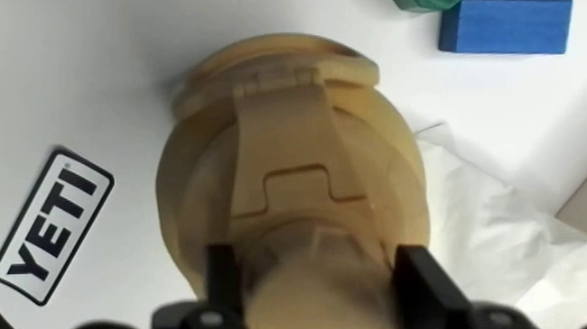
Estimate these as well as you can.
the YETI sticker @ x=51, y=225 depth from viewpoint (m) = 0.406
farther from viewpoint point x=515, y=315 vs point x=396, y=86 = point x=396, y=86
camera range to point x=411, y=75 (m) = 0.417
est. distance point x=106, y=296 to the YETI sticker @ x=51, y=225 (m) = 0.059
range point x=396, y=86 to point x=411, y=75 (m) = 0.010
point x=106, y=296 distance from lens (m) = 0.420
3D dist point x=515, y=315 to point x=445, y=13 (m) = 0.295
